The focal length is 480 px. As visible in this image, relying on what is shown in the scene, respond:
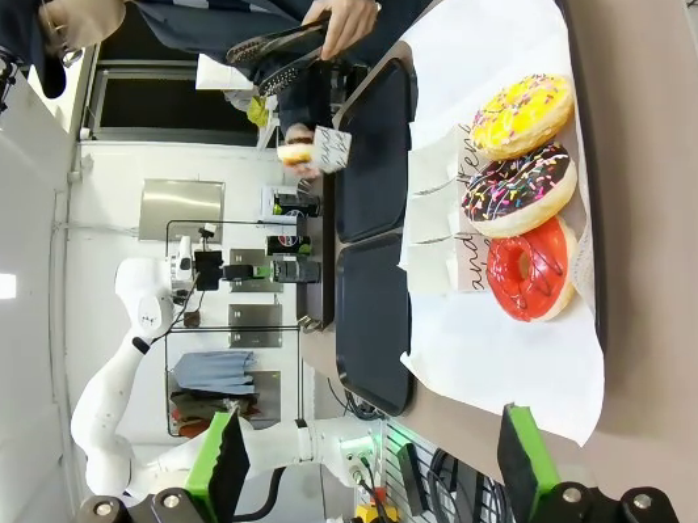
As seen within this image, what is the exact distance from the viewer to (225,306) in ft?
13.742

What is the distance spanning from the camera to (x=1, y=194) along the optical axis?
2610mm

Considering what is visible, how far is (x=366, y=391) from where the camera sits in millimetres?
791

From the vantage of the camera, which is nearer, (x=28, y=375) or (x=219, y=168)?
(x=28, y=375)

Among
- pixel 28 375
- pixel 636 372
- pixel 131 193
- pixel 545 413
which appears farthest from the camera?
pixel 131 193

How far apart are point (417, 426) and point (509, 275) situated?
317mm

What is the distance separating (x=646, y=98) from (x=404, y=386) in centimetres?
48.1

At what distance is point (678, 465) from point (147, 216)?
4.343 m

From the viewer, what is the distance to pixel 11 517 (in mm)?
2238

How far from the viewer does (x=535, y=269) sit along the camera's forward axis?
34.0cm

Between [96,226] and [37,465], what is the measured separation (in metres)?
2.138

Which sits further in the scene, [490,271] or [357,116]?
[357,116]

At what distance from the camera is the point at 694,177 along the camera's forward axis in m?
0.239

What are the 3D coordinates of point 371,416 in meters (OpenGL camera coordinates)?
(0.056, -0.382, -1.131)

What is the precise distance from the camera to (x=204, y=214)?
419.4cm

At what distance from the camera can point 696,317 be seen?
0.237 m

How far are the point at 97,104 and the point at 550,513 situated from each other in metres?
4.835

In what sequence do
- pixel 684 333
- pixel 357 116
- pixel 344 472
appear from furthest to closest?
pixel 344 472 → pixel 357 116 → pixel 684 333

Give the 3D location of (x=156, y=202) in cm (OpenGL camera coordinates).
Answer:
(-174.6, 54.7, -406.7)

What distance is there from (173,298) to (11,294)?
2.660 m

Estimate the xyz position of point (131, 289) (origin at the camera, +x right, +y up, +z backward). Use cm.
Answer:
(-46.5, -5.5, -94.4)

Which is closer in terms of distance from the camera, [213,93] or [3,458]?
[3,458]

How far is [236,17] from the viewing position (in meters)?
0.715
